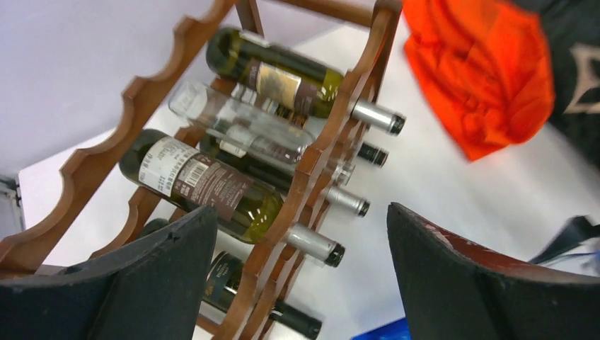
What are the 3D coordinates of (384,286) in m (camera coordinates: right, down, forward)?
(0.124, 0.179, 0.473)

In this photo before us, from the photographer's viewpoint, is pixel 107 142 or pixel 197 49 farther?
pixel 197 49

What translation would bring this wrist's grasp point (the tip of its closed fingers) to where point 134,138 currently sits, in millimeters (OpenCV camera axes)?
(-186, -55, 187)

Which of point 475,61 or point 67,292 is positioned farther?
point 475,61

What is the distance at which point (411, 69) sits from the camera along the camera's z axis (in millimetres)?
623

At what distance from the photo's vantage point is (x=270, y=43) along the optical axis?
0.426m

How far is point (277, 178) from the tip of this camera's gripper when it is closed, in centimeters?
29.6

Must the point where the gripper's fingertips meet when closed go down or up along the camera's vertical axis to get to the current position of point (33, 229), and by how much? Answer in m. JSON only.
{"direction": "down", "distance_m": 0.035}

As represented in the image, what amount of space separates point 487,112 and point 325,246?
404mm

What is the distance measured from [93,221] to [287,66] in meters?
0.448

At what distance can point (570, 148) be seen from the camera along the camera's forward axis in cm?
53.5

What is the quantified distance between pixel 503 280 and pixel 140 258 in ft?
0.288

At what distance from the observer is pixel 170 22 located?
510mm

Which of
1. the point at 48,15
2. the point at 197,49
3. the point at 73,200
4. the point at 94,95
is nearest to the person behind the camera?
the point at 73,200

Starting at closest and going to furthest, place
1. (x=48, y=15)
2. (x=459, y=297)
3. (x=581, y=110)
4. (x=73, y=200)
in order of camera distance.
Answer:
(x=459, y=297) → (x=73, y=200) → (x=48, y=15) → (x=581, y=110)

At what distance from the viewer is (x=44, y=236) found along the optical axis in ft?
0.919

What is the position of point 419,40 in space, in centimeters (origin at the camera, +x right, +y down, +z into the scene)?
(23.9, -27.1, 63.0)

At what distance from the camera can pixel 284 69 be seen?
1.345 ft

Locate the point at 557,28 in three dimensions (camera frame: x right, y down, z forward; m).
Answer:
(0.393, -0.222, 0.472)

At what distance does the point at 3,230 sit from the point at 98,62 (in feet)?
1.187

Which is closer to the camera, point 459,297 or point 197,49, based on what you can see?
point 459,297

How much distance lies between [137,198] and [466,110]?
559mm

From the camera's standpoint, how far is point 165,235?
0.101 meters

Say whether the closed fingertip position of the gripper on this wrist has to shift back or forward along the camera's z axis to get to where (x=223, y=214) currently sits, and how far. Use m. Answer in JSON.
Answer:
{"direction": "forward", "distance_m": 0.194}

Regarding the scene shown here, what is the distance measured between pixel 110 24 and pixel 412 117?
533 millimetres

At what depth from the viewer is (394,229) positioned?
13.6 centimetres

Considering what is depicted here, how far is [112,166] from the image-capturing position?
0.324 meters
